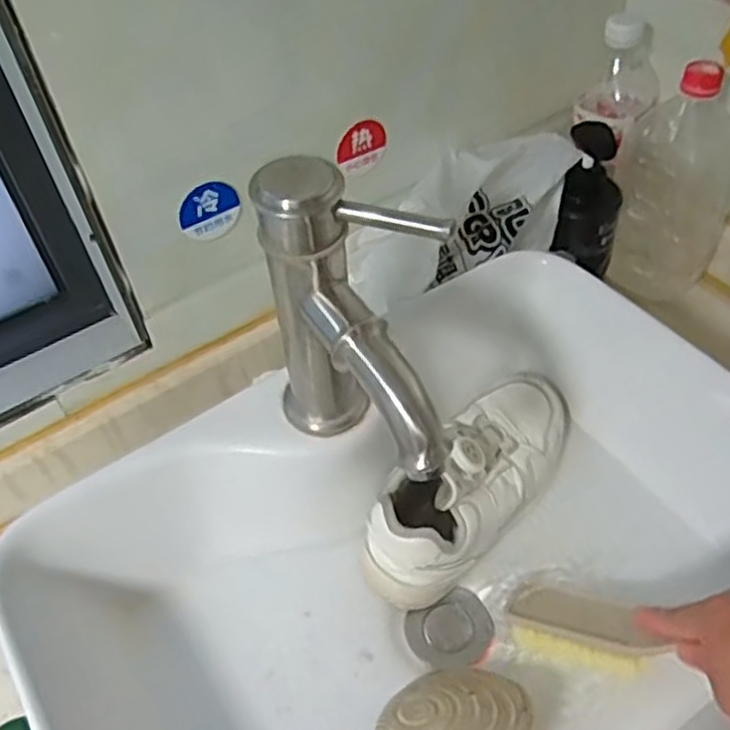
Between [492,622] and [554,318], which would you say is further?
[554,318]

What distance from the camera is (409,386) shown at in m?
0.376

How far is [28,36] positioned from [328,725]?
45.4cm

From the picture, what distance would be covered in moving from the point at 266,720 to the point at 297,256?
30.1 centimetres

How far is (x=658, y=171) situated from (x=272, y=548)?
1.518ft

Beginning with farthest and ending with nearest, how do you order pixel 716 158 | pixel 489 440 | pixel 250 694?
pixel 716 158 → pixel 489 440 → pixel 250 694

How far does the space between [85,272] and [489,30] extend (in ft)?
1.313

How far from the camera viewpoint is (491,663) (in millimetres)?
503

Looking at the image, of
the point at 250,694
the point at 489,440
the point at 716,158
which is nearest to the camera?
the point at 250,694

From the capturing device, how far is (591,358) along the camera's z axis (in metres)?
0.588

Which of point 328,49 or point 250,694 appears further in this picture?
point 328,49

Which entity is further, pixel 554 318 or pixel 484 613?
pixel 554 318

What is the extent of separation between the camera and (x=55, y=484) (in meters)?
0.627

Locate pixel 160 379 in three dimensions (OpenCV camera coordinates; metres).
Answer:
(-0.174, 0.012, 0.635)

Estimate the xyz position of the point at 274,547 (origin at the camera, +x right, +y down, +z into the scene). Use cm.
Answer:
(-6.7, 13.6, 55.9)

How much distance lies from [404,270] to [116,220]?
223mm

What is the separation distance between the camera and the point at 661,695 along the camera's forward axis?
17.85 inches

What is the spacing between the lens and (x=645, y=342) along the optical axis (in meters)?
0.557

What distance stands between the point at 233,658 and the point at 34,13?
0.422 metres

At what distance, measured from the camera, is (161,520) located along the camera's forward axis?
0.521 m

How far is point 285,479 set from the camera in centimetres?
54.1

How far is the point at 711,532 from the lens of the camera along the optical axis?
0.528m

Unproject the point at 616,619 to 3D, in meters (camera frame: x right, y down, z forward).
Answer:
(0.159, 0.161, 0.473)
